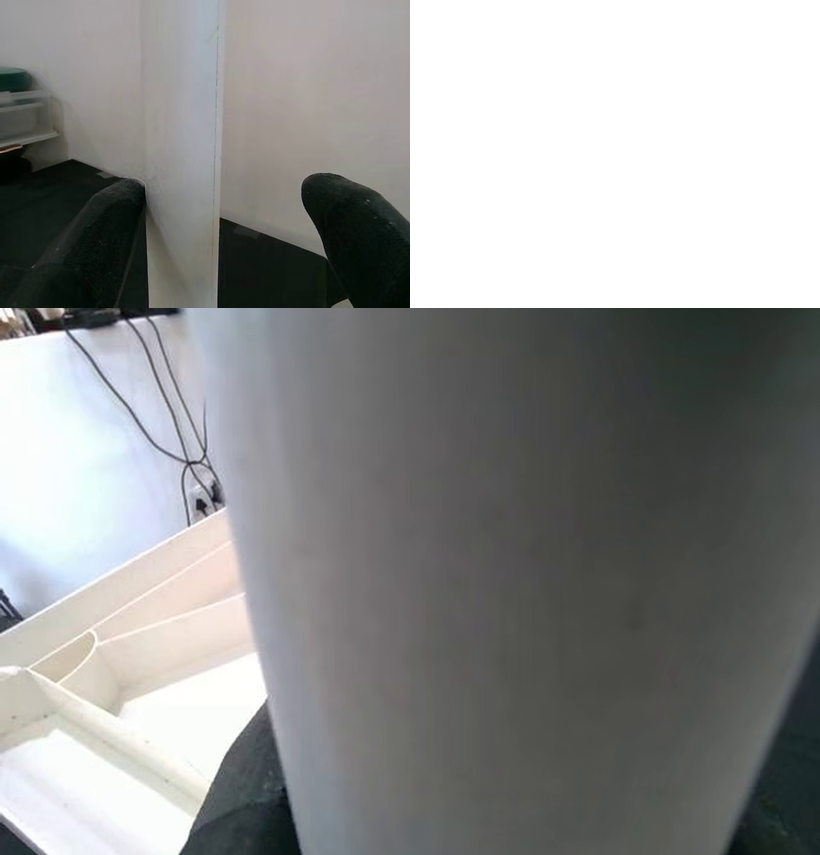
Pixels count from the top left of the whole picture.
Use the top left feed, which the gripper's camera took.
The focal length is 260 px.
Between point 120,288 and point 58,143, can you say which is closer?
point 120,288

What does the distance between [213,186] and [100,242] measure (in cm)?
4.2

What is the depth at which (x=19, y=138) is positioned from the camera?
30.43 inches

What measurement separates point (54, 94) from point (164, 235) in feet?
2.789

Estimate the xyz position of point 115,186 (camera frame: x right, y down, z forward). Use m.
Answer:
(-0.030, 0.011, 0.086)

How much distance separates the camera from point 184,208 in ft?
0.300

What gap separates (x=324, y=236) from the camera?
8.4cm

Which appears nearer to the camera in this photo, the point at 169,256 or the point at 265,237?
the point at 169,256

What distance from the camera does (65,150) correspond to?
82.5 centimetres

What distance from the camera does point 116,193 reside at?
0.273ft

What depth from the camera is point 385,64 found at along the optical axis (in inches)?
15.85

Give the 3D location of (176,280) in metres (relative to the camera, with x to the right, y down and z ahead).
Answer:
(-0.011, 0.046, 0.095)

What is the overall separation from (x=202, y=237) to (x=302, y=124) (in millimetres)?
437

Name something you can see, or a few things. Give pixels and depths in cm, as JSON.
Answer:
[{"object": "leg", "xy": [182, 161], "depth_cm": 8.5}]

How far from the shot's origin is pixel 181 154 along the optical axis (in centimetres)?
8.4

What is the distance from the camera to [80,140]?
795mm

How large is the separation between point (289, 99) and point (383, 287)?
17.85 inches

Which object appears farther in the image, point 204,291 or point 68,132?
point 68,132
